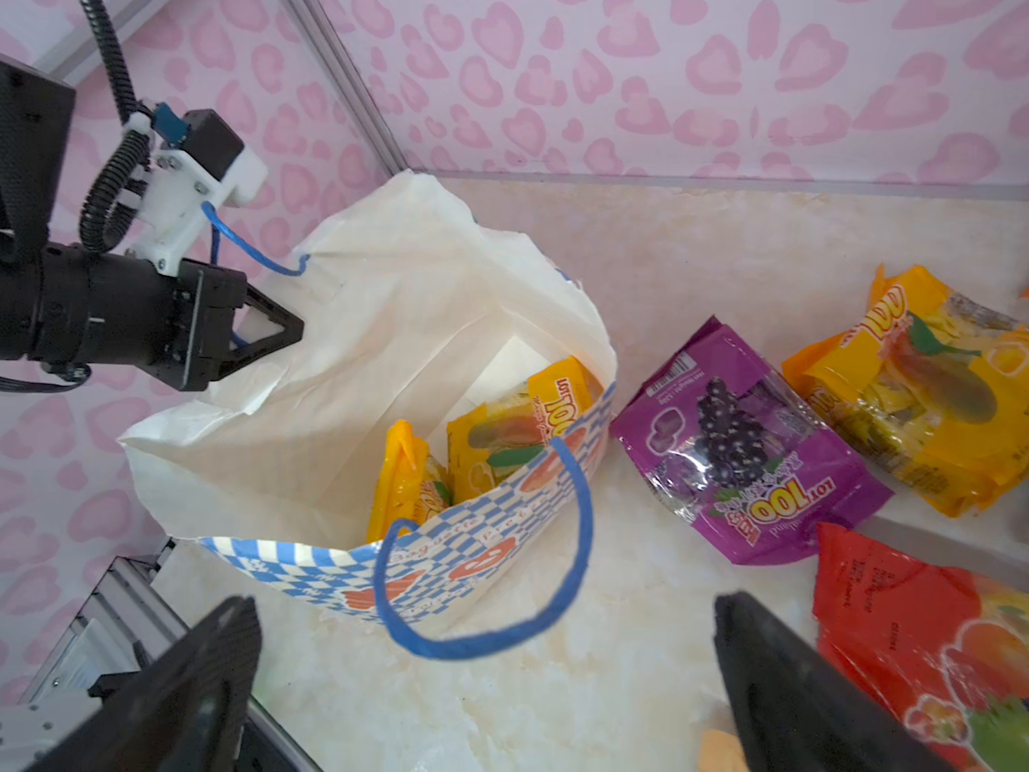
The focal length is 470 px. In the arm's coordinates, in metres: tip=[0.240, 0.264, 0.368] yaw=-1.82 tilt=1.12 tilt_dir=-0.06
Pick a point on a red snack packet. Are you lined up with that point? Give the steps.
Red snack packet: pixel (1008, 679)
Going straight down, the gripper lands at: (649, 684)
Gap right in the picture ≈ 0.199 m
Gap up in the picture ≈ -0.004 m
Picture right, in the arm's axes = (cos(yaw), sin(yaw)) = (cos(-1.82), sin(-1.82)) = (-0.247, -0.969)
Picture up, in the arm's axes = (-sin(yaw), cos(yaw)) = (0.969, -0.247)
Move = gap right × picture right + gap up × picture up = 0.199 × (-0.247, -0.969) + (-0.004) × (0.969, -0.247) = (-0.053, -0.192) m
New position = tip + move = (0.240, 0.264) + (-0.053, -0.192) = (0.187, 0.072) m
Distance to move = √((-0.053)² + (-0.192)²) = 0.199 m
Lined up (within 0.02 m)? 0.199 ≥ 0.02, so no
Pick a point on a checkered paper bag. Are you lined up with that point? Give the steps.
Checkered paper bag: pixel (438, 308)
Going straight down, the gripper lands at: (649, 684)
Gap right in the picture ≈ -0.124 m
Gap up in the picture ≈ 0.282 m
Picture right, in the arm's axes = (cos(yaw), sin(yaw)) = (cos(-1.82), sin(-1.82)) = (-0.247, -0.969)
Picture up, in the arm's axes = (-sin(yaw), cos(yaw)) = (0.969, -0.247)
Move = gap right × picture right + gap up × picture up = -0.124 × (-0.247, -0.969) + 0.282 × (0.969, -0.247) = (0.304, 0.051) m
New position = tip + move = (0.240, 0.264) + (0.304, 0.051) = (0.544, 0.315) m
Distance to move = √(0.304² + 0.051²) = 0.308 m
Lined up (within 0.02 m)? 0.308 ≥ 0.02, so no
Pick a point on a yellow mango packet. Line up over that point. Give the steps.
Yellow mango packet: pixel (943, 387)
Going straight down, the gripper lands at: (649, 684)
Gap right in the picture ≈ 0.247 m
Gap up in the picture ≈ 0.162 m
Picture right, in the arm's axes = (cos(yaw), sin(yaw)) = (cos(-1.82), sin(-1.82)) = (-0.247, -0.969)
Picture up, in the arm's axes = (-sin(yaw), cos(yaw)) = (0.969, -0.247)
Move = gap right × picture right + gap up × picture up = 0.247 × (-0.247, -0.969) + 0.162 × (0.969, -0.247) = (0.096, -0.279) m
New position = tip + move = (0.240, 0.264) + (0.096, -0.279) = (0.336, -0.015) m
Distance to move = √(0.096² + (-0.279)²) = 0.295 m
Lined up before moving (within 0.02 m)? 0.295 ≥ 0.02, so no
